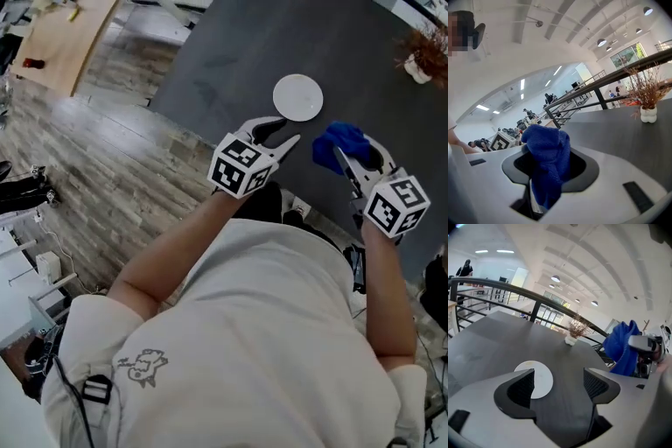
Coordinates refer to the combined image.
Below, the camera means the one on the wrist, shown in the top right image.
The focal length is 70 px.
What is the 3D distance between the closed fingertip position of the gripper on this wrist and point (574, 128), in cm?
55.1

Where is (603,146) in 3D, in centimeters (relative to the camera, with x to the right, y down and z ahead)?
(23.1, 17.6, 29.9)

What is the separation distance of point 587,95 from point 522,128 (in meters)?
3.934

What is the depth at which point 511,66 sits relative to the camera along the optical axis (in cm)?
136.4

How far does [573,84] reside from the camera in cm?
353.0

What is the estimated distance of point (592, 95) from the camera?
3.565m

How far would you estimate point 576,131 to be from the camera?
1.830 feet

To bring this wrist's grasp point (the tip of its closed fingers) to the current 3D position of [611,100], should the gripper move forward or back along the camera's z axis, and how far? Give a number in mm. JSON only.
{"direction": "forward", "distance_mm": 471}

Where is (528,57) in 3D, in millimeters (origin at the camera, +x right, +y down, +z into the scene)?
(-987, -1809, 1647)

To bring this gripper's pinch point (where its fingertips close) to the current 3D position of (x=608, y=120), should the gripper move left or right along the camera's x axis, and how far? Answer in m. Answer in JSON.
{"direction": "right", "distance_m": 0.368}

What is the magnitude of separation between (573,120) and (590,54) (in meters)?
6.426

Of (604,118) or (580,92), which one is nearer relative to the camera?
(604,118)

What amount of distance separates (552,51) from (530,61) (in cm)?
125.0

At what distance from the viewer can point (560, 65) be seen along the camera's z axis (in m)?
2.492

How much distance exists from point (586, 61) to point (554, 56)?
2684mm

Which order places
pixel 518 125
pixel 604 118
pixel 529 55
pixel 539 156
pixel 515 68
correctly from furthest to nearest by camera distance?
pixel 518 125 > pixel 529 55 > pixel 515 68 > pixel 604 118 > pixel 539 156

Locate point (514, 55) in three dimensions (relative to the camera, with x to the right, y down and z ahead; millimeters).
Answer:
(-1376, -1817, 1383)

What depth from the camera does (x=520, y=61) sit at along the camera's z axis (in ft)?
4.963

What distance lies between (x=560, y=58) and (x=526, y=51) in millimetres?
1411

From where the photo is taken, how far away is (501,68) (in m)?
1.211

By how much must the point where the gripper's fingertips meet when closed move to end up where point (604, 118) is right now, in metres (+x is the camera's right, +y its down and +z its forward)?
(0.367, 0.003, 0.369)

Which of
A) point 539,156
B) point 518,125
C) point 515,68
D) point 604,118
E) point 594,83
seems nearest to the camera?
point 539,156

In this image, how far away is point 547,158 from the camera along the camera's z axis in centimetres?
6.3

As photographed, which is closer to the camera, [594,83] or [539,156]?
[539,156]

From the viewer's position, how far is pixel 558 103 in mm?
1243

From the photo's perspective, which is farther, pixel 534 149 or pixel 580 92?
pixel 580 92

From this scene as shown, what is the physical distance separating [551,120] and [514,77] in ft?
5.013
